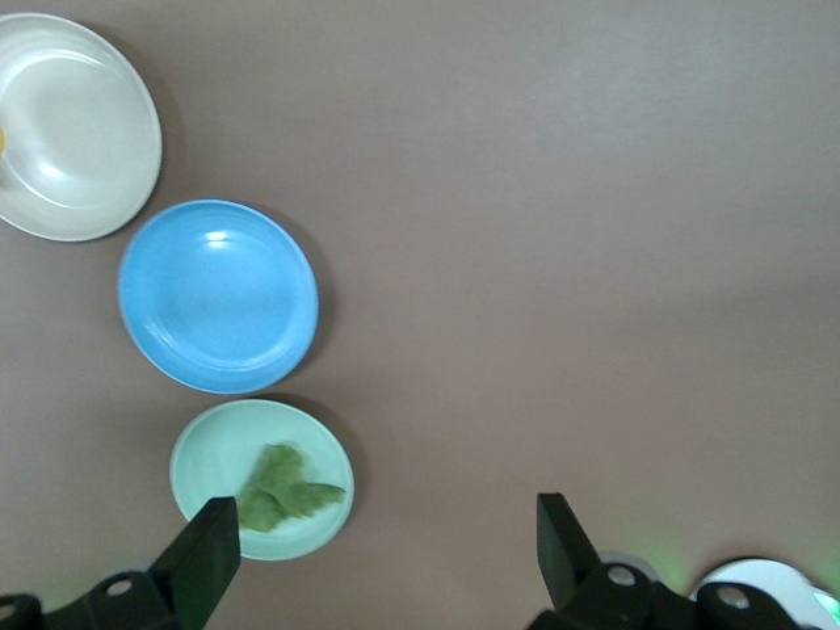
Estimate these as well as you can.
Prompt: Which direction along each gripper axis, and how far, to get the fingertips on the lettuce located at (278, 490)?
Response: It's 14.4 cm to the left, 17.4 cm down and 37.4 cm forward.

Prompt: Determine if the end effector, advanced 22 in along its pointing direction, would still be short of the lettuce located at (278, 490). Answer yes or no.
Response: no

